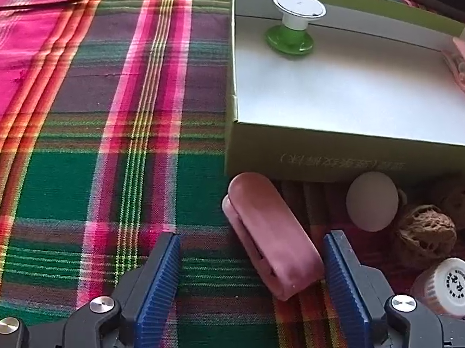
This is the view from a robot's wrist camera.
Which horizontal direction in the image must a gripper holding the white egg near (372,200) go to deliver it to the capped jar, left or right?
right
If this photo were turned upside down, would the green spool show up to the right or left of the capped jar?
right
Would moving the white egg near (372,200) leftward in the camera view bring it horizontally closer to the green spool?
yes
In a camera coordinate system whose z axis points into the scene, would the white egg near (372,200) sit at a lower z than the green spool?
yes
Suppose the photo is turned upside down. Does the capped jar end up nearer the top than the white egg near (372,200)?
yes
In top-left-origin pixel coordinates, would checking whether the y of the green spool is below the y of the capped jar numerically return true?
yes
